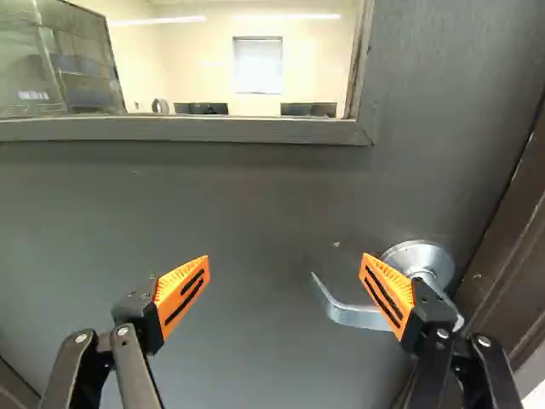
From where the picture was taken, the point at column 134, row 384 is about 0.081 m away.
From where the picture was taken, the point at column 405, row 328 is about 0.118 m away.
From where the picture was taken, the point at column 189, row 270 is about 0.155 m away.
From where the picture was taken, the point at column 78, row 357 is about 0.089 m away.
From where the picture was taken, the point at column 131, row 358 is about 0.090 m away.
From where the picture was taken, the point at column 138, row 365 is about 0.087 m away.
